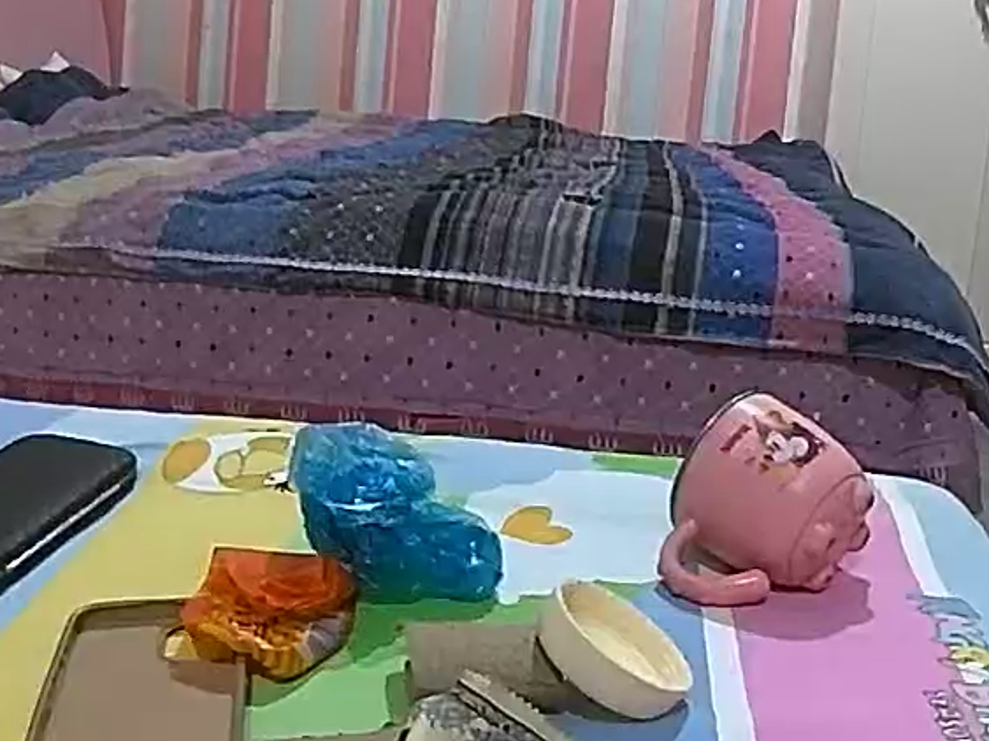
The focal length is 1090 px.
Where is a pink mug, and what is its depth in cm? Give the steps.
Pixel: (770, 499)
Edges: (706, 605), (822, 431)
Span in pixels = √((822 - 706)² + (605 - 431)²) = 209 px
True span ≈ 9.3 cm
Depth = focal length × true span / span in pixels = 1090 × 9.3 / 209 = 48.5 cm
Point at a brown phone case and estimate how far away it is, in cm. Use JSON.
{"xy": [144, 720], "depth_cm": 34.6}
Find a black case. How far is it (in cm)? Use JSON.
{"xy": [37, 490], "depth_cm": 47.5}
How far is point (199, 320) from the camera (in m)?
1.254
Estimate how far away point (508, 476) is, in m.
0.573
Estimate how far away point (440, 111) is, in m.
3.082
